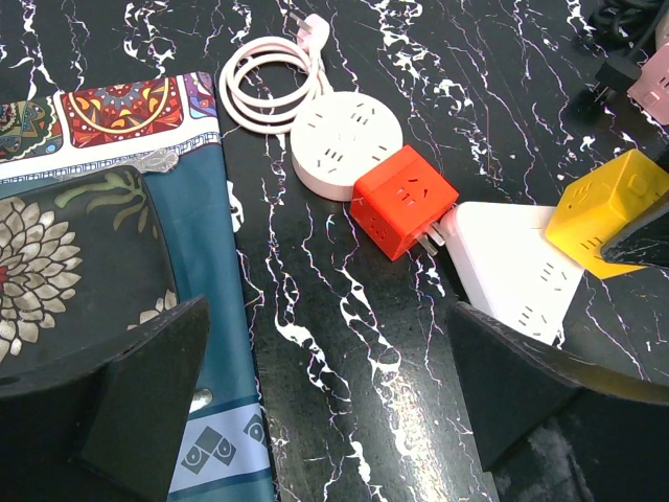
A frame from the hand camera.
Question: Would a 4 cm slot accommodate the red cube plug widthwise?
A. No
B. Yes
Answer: A. No

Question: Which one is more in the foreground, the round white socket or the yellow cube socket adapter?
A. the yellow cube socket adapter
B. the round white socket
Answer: A. the yellow cube socket adapter

